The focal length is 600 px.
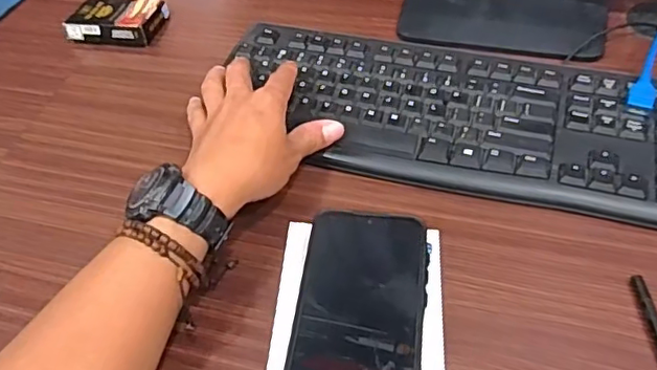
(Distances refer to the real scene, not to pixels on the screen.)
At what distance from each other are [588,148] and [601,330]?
14.2cm

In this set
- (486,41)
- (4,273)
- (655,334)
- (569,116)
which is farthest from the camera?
(486,41)

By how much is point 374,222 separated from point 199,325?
0.454 feet

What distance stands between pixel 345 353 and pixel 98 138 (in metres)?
0.30

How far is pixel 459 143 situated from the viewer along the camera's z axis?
1.527 ft

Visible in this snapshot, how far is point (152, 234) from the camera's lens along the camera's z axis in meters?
0.34

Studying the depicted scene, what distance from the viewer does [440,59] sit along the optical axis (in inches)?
20.89

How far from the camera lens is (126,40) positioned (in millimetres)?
594

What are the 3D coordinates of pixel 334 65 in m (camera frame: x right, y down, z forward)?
(0.004, -0.106, 0.534)

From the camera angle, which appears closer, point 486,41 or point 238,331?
point 238,331

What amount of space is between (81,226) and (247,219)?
132 millimetres

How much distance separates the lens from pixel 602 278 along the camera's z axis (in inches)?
15.99

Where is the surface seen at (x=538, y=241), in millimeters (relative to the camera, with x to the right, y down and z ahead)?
(143, 39, 423)

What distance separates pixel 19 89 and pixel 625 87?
21.38 inches

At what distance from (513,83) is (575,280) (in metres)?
0.18

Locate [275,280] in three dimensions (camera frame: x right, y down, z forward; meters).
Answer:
(-0.037, 0.065, 0.412)

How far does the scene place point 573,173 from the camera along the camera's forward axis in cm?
44.5

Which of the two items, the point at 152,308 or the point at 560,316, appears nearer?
the point at 152,308

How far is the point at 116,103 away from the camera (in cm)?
54.5

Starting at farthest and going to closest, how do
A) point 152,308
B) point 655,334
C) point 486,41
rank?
point 486,41 → point 655,334 → point 152,308

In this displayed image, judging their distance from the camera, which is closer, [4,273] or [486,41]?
[4,273]

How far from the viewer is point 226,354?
38.0 centimetres

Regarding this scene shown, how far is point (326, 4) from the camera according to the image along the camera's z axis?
2.094 ft
